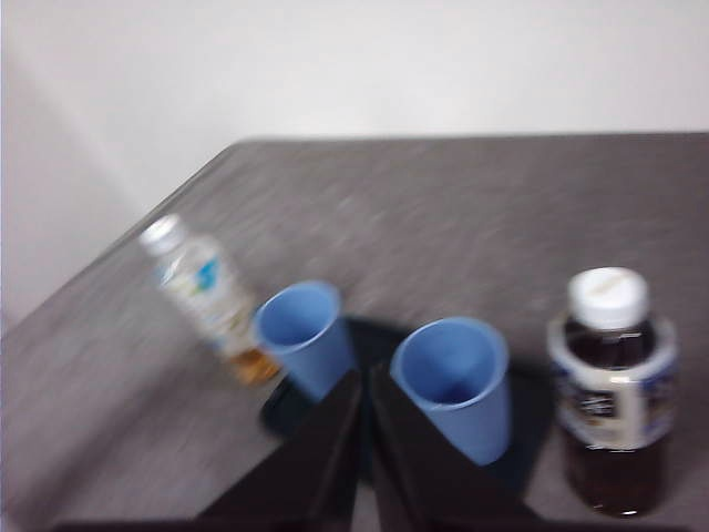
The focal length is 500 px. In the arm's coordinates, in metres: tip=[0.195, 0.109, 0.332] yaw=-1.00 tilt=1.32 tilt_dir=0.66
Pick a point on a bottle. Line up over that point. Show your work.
Bottle: at (612, 349)
Going straight down, the gripper lands: below the image
Error right in the image ≈ 0.089 m
Error up in the image ≈ 0.100 m
Image right, in the arm's axes = (cos(yaw), sin(yaw)) = (cos(-1.00), sin(-1.00)) = (0.540, -0.841)
Image up, in the arm's axes = (-sin(yaw), cos(yaw)) = (0.841, 0.540)
Move = error right × image right + error up × image up = 0.089 × (0.540, -0.841) + 0.100 × (0.841, 0.540) = (0.132, -0.021) m
New position = tip + move = (0.195, 0.109) + (0.132, -0.021) = (0.327, 0.088) m
Distance to move = √(0.132² + (-0.021)²) = 0.134 m
Lined up before moving (within 0.02 m)? 0.134 ≥ 0.02, so no
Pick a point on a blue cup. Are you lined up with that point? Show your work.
Blue cup: at (449, 366)
Going straight down, the gripper lands: below the image
Error right in the image ≈ -0.004 m
Error up in the image ≈ 0.197 m
Image right, in the arm's axes = (cos(yaw), sin(yaw)) = (cos(-1.00), sin(-1.00)) = (0.540, -0.841)
Image up, in the arm's axes = (-sin(yaw), cos(yaw)) = (0.841, 0.540)
Move = error right × image right + error up × image up = -0.004 × (0.540, -0.841) + 0.197 × (0.841, 0.540) = (0.164, 0.110) m
New position = tip + move = (0.195, 0.109) + (0.164, 0.110) = (0.359, 0.219) m
Distance to move = √(0.164² + 0.110²) = 0.197 m
Lined up (within 0.02 m)? 0.197 ≥ 0.02, so no
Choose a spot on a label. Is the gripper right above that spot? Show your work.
Label: at (622, 409)
Going straight down, the gripper lands: below the image
Error right in the image ≈ 0.088 m
Error up in the image ≈ 0.089 m
Image right, in the arm's axes = (cos(yaw), sin(yaw)) = (cos(-1.00), sin(-1.00)) = (0.540, -0.841)
Image up, in the arm's axes = (-sin(yaw), cos(yaw)) = (0.841, 0.540)
Move = error right × image right + error up × image up = 0.088 × (0.540, -0.841) + 0.089 × (0.841, 0.540) = (0.122, -0.026) m
New position = tip + move = (0.195, 0.109) + (0.122, -0.026) = (0.317, 0.083) m
Distance to move = √(0.122² + (-0.026)²) = 0.125 m
Lined up (within 0.02 m)? 0.125 ≥ 0.02, so no
